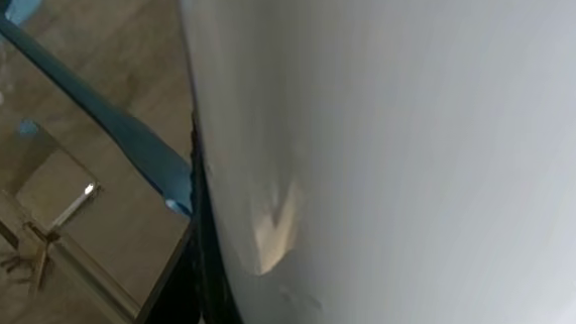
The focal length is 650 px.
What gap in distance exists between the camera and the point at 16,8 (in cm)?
54.5

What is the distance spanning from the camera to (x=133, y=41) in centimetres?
90.8

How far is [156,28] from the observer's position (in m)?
0.93

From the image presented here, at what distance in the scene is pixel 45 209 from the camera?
1.567ft
